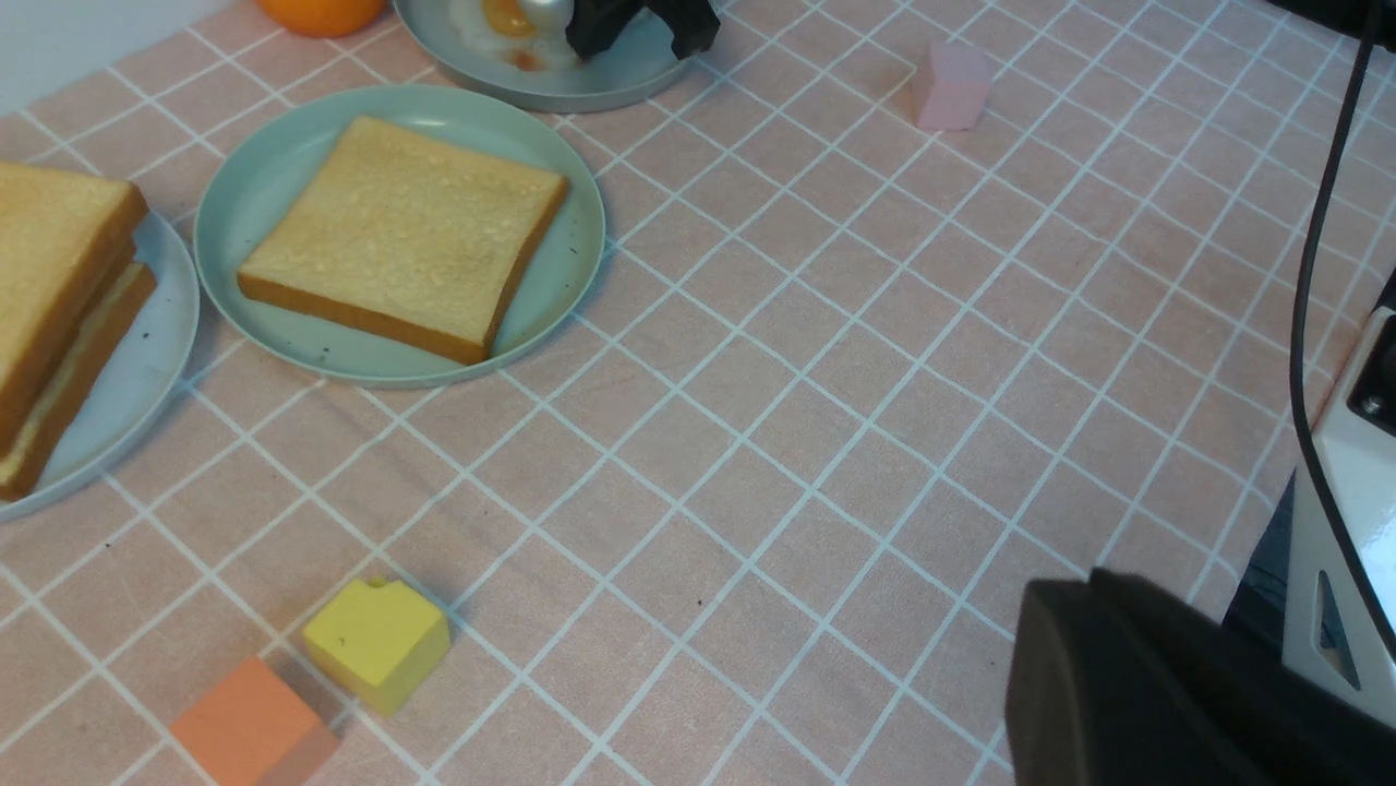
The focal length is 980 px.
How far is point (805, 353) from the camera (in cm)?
48.7
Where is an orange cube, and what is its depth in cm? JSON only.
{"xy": [259, 740], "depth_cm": 32.8}
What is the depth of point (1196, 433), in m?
0.489
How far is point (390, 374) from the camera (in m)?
0.450
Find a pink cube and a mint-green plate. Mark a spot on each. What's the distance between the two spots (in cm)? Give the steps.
Pink cube: pixel (952, 72), depth ≈ 56.2 cm
Mint-green plate: pixel (264, 176), depth ≈ 49.5 cm
Offset in the image plane ≈ 36.9 cm
Depth offset = 56.2 - 49.5 = 6.7 cm
Distance = √(offset in the image plane² + depth offset²) = √(36.9² + 6.7²) = 37.5 cm
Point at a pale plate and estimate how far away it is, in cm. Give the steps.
Location: (137, 380)
Edge pixels: (64, 496), (186, 247)
Apparent size = √((186 - 64)² + (496 - 247)²) = 277 px
Real size ≈ 12.5 cm
Depth = focal length · real size / apparent size = 980 · 12.5 / 277 = 44.2 cm
